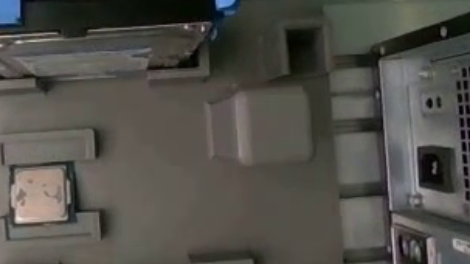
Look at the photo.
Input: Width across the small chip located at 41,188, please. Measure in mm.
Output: 34 mm
